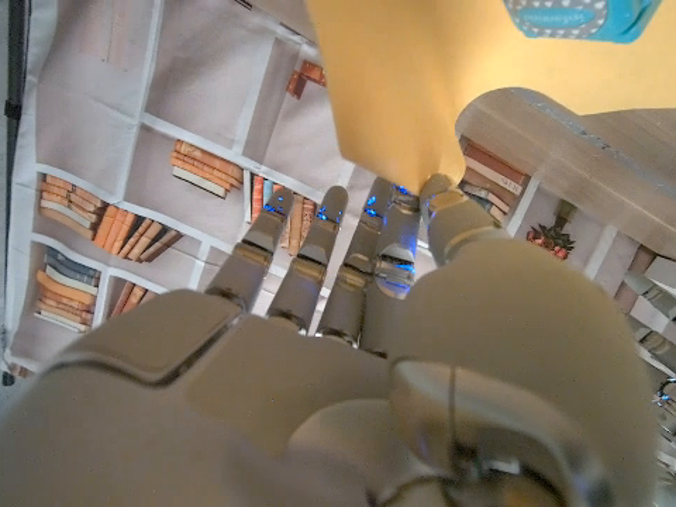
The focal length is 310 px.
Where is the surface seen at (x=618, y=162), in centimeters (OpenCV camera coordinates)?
(28.9, -8.6, 31.5)

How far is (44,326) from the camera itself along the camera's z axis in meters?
0.709

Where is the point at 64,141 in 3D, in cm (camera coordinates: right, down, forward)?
(-49.6, -18.7, 59.3)

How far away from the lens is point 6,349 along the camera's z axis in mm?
737

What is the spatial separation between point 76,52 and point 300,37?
1.241 feet

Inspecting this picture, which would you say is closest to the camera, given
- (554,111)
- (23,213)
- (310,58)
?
(554,111)

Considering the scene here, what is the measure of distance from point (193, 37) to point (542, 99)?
20.67 inches

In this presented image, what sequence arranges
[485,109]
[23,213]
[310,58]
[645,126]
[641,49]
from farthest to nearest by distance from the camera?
[23,213]
[310,58]
[485,109]
[645,126]
[641,49]

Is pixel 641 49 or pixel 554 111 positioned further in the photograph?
pixel 554 111

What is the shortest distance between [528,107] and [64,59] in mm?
715

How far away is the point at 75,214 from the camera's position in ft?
2.071

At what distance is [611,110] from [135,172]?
0.685m

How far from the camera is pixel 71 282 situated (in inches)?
26.52

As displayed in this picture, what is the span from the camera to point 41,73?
56.4cm

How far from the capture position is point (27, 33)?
550 millimetres

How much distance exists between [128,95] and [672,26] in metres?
0.680

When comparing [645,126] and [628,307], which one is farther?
[628,307]

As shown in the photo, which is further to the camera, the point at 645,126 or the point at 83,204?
the point at 83,204

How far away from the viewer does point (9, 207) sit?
647 mm

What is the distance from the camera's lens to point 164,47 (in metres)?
0.537

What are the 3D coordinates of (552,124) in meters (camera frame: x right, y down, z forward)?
(0.219, -0.121, 0.316)

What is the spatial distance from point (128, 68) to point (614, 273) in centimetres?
95.6

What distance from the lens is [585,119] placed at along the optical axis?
26.8cm
